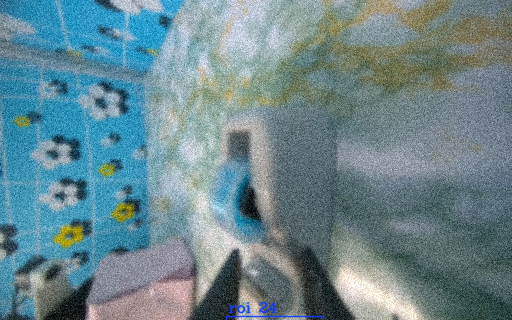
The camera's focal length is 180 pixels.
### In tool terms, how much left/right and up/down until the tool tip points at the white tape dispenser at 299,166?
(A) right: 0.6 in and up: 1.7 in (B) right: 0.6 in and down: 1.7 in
A

